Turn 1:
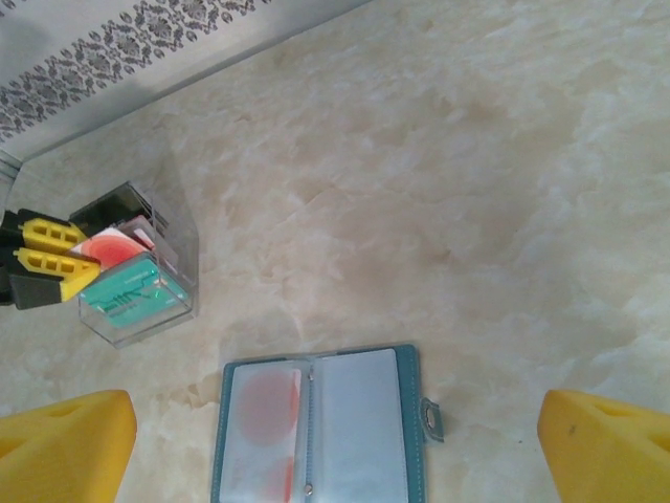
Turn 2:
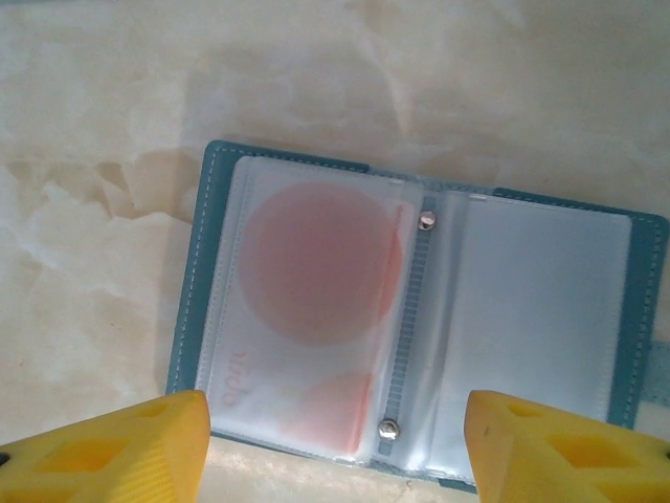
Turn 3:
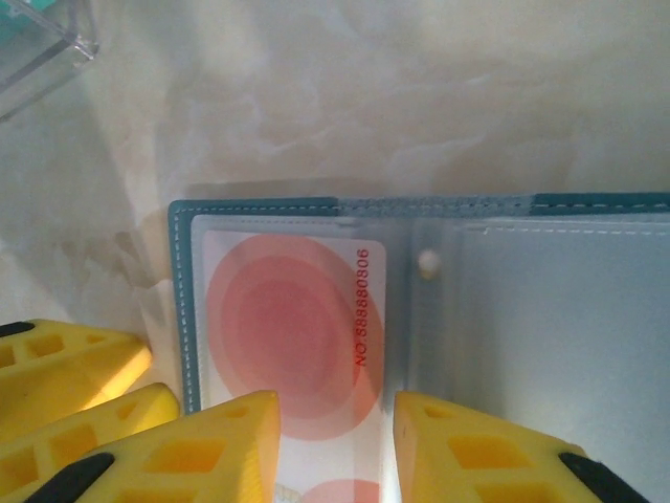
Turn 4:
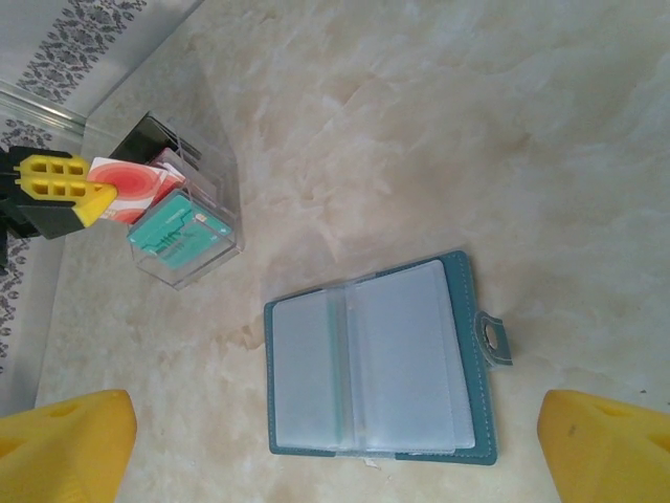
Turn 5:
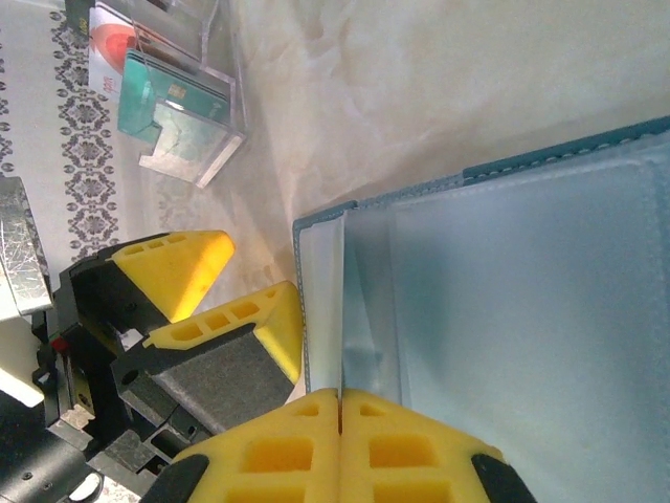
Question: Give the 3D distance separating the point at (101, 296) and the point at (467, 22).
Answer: 20.6 centimetres

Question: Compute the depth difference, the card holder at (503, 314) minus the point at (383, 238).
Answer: -3.6 centimetres

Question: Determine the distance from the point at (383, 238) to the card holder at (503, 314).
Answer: 4.7 centimetres

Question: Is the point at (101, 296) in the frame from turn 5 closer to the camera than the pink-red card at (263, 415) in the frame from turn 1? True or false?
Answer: True

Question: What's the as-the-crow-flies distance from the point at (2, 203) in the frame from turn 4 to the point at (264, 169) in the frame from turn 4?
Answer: 19.1 centimetres

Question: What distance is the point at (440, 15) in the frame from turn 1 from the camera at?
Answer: 41.2 centimetres

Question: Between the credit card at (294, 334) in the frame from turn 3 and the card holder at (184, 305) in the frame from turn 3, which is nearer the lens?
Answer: The credit card

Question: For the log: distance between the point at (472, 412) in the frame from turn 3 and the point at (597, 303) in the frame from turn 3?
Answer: 3.0 centimetres

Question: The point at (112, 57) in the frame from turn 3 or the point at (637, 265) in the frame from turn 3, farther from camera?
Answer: The point at (112, 57) in the frame from turn 3

